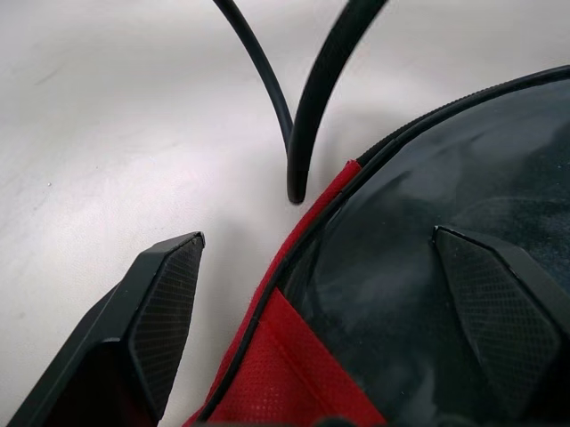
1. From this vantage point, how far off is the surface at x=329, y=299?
9.7 cm.
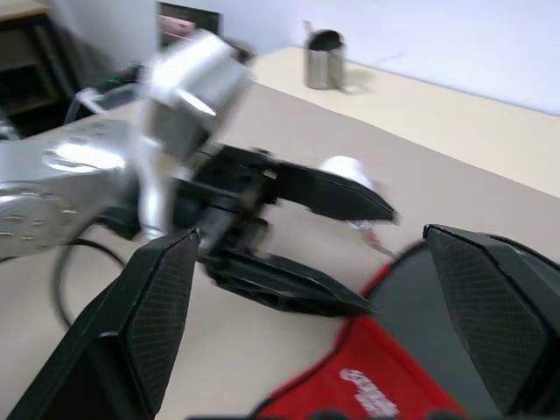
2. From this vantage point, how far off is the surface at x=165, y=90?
14.2 cm.
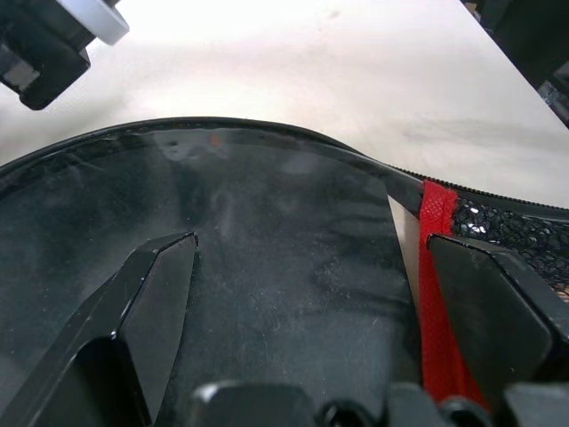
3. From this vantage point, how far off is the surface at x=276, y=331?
9.4 cm.
